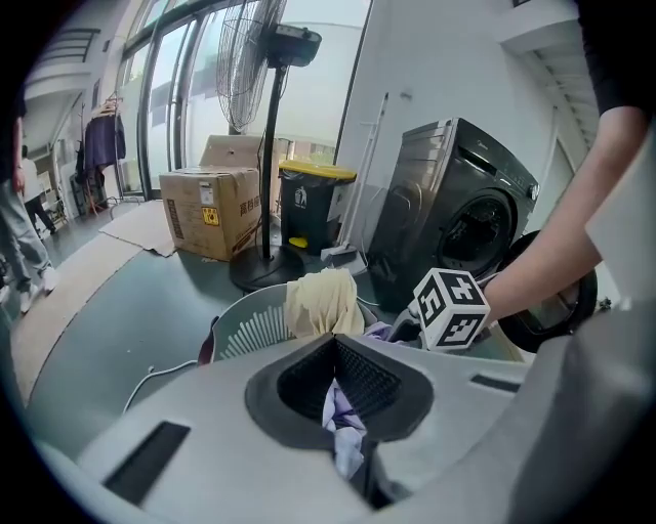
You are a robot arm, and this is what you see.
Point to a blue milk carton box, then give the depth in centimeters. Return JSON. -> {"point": null, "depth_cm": null}
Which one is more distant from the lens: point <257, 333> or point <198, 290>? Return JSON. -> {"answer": "point <198, 290>"}
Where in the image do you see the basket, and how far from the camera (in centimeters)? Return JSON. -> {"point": [256, 329], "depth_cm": 37}
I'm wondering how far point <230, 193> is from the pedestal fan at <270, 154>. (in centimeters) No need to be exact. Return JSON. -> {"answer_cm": 30}
